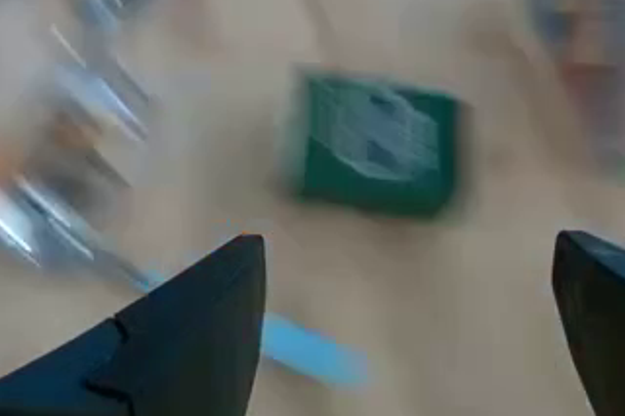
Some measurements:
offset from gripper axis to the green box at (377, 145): 6 mm to the left / 36 mm down
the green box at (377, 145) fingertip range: 173 mm
